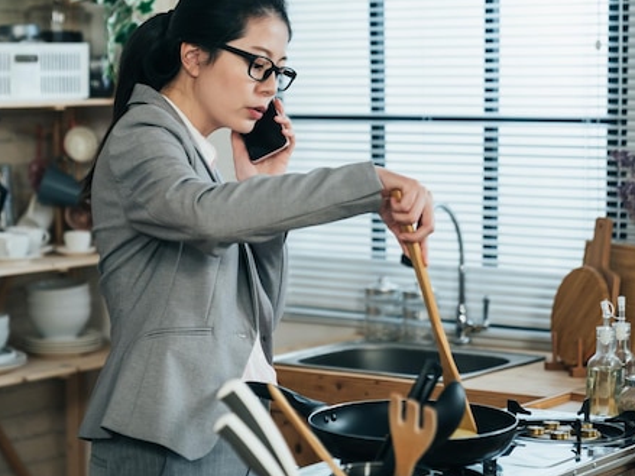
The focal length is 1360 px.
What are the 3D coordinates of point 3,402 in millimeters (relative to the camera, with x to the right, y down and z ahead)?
(-1061, 557, 4578)

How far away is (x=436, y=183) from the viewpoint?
4110 millimetres

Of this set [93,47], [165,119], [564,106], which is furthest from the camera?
[93,47]

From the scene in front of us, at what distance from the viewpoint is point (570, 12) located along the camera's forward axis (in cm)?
381

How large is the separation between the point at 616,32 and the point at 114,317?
6.18 feet

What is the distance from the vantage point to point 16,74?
13.6ft

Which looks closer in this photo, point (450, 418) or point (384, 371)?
point (450, 418)

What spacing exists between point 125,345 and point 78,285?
2.15 m

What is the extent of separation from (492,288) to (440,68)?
67 cm

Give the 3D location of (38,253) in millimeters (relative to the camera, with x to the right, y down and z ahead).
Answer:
(-885, 51, 4293)

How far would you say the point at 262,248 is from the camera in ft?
8.20

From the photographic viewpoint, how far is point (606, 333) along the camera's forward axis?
107 inches

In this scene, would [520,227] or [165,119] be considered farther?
[520,227]

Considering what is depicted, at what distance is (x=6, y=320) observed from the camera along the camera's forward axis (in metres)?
4.21

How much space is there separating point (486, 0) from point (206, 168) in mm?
1783

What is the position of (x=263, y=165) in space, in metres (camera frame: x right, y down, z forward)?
(-0.11, -0.15, 2.77)

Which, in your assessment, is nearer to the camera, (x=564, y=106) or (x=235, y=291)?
(x=235, y=291)

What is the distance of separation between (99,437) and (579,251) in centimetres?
189

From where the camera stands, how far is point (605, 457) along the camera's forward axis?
2.25 m

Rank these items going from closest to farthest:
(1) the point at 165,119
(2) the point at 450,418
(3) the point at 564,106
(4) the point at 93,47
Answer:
1. (2) the point at 450,418
2. (1) the point at 165,119
3. (3) the point at 564,106
4. (4) the point at 93,47

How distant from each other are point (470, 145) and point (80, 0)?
133 centimetres

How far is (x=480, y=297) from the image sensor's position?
4030 millimetres

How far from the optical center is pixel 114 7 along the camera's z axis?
169 inches
